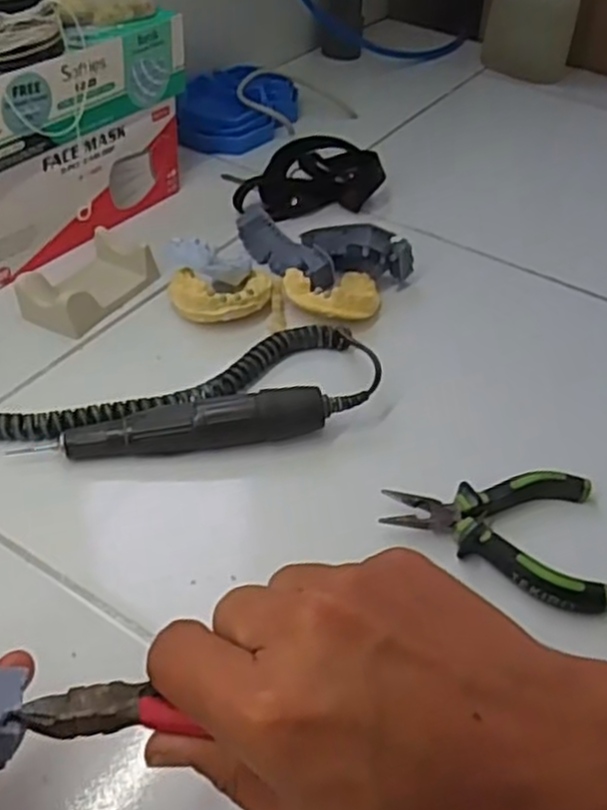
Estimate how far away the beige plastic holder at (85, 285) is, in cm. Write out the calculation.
Edges: (27, 321), (149, 247)
Actual size: about 10.1 cm
Size in pixels = sqrt((149 - 27)^2 + (321 - 247)^2) = 143 px
Focal length: about 760 px
Depth = focal length * actual size / size in pixels = 760 * 10.1 / 143 = 53.7 cm
